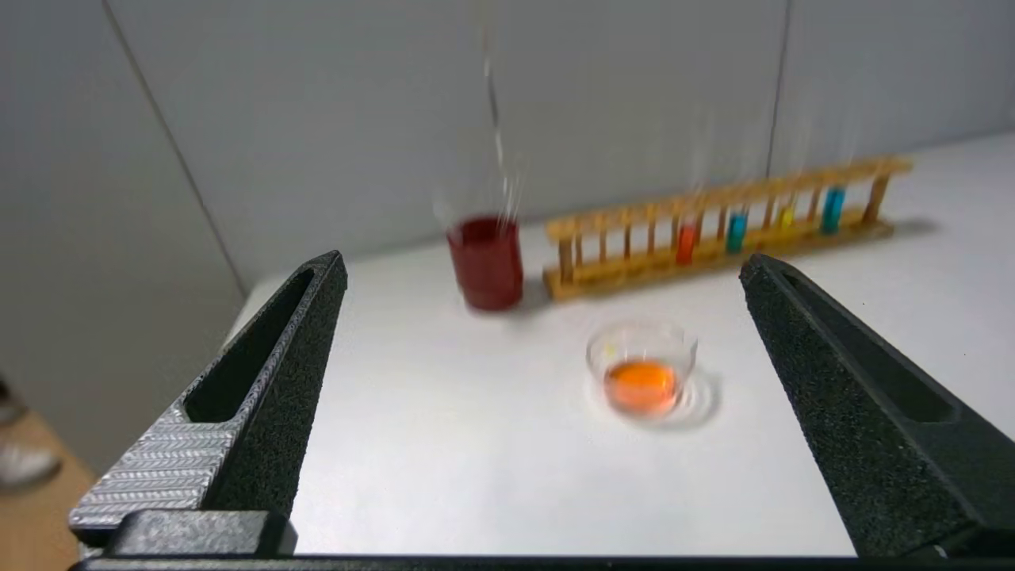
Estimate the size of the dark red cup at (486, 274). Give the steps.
True size ≈ 10.9 cm
Edges: (480, 216), (491, 310)
Size in the image = sqrt((491 - 480)^2 + (310 - 216)^2) = 95 px
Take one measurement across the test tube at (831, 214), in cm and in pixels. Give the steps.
True size ≈ 5.7 cm
Edges: (828, 234), (837, 186)
Size in the image = sqrt((837 - 828)^2 + (234 - 186)^2) = 49 px
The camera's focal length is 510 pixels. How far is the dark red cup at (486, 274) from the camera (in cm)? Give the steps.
Distance = focal length * true size / size in the image = 510 * 10.9 / 95 = 58.5 cm
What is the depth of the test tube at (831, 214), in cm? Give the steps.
Distance = focal length * true size / size in the image = 510 * 5.7 / 49 = 59.3 cm
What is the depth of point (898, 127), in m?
0.760
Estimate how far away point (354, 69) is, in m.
0.630
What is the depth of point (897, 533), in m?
0.073
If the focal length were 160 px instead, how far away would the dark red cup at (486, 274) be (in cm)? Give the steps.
Distance = focal length * true size / size in the image = 160 * 10.9 / 95 = 18.4 cm
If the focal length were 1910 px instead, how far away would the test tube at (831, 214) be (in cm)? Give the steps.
Distance = focal length * true size / size in the image = 1910 * 5.7 / 49 = 222.2 cm
